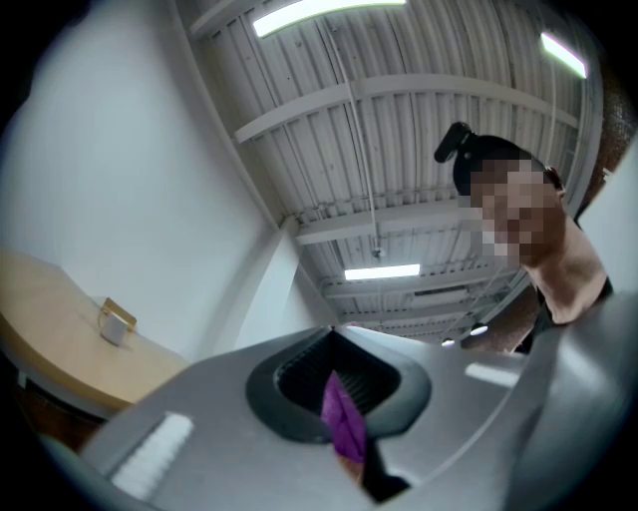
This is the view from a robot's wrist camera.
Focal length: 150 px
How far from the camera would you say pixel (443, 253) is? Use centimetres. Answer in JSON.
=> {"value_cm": 248}
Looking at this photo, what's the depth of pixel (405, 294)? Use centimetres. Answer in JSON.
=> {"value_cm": 349}
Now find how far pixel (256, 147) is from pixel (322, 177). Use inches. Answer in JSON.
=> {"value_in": 38}
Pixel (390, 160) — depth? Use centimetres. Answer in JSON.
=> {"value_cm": 157}
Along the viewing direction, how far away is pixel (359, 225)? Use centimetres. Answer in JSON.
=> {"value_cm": 197}
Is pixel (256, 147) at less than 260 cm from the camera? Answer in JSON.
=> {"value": true}
